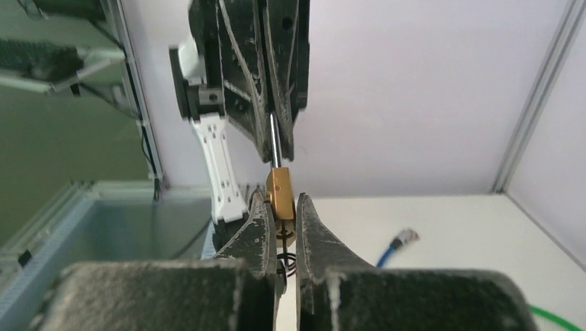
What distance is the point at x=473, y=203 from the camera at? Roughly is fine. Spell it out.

eighty-seven centimetres

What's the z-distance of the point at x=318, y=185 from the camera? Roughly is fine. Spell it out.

ninety-five centimetres

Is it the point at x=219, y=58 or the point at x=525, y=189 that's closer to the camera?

the point at x=219, y=58

